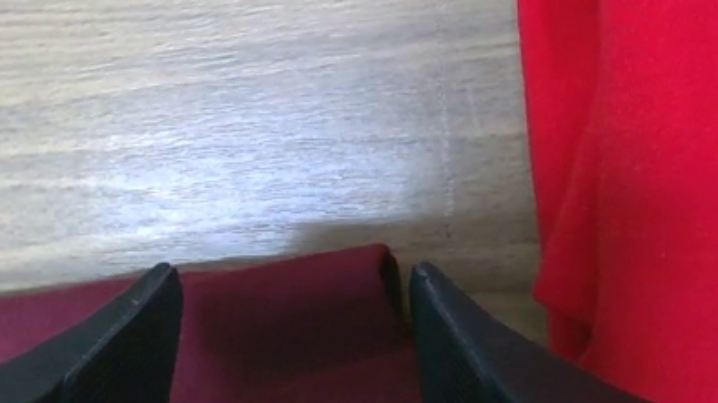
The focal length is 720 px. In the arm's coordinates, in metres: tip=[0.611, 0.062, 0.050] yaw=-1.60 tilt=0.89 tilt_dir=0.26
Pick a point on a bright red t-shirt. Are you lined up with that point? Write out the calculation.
Bright red t-shirt: at (715, 72)
Where the gripper would land if lowered vertically: (311, 270)
Error right in the image ≈ 0.078 m
Error up in the image ≈ 0.037 m
Image right, in the arm's axes = (cos(yaw), sin(yaw)) = (cos(-1.60), sin(-1.60)) = (-0.029, -1.000)
Image up, in the arm's axes = (-sin(yaw), cos(yaw)) = (1.000, -0.029)
Move = error right × image right + error up × image up = 0.078 × (-0.029, -1.000) + 0.037 × (1.000, -0.029) = (0.035, -0.079) m
Target = tip + move = (0.611, 0.062) + (0.035, -0.079) = (0.646, -0.017) m
Length of the move = √(0.035² + (-0.079)²) = 0.086 m
Lined up (within 0.02 m)? 0.086 ≥ 0.02, so no
